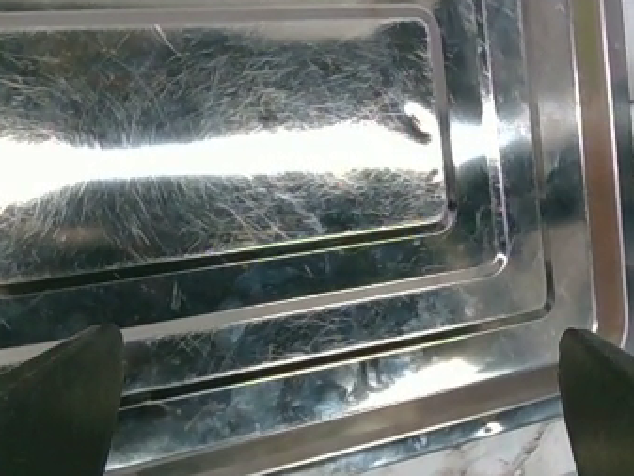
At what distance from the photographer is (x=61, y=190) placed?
25.0cm

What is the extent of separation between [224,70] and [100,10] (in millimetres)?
45

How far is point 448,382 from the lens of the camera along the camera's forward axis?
301 mm

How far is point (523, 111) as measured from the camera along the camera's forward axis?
0.308m

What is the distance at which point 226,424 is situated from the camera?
0.271 meters

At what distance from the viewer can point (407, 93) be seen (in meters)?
0.290

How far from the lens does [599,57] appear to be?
0.312m

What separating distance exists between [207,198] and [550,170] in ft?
0.486

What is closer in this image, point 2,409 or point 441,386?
point 2,409

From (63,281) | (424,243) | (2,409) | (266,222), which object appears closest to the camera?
(2,409)

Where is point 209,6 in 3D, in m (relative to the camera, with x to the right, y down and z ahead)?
(-0.037, -0.081, 0.264)

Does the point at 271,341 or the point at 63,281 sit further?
the point at 271,341

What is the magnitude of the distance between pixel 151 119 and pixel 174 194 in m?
0.027

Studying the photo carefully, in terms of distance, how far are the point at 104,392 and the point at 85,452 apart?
13 mm

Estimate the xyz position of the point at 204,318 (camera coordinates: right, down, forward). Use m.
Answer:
(-0.040, 0.029, 0.267)

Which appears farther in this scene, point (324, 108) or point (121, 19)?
point (324, 108)

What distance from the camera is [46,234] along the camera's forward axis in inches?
9.81

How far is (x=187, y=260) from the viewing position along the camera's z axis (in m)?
0.264

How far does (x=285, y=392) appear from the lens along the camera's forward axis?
27.7 centimetres

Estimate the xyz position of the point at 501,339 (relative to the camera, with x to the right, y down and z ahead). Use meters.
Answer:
(0.079, 0.043, 0.308)

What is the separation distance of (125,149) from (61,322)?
2.43 inches

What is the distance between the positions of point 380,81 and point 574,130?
0.309 feet

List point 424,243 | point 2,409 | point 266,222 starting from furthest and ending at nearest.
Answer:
point 424,243, point 266,222, point 2,409
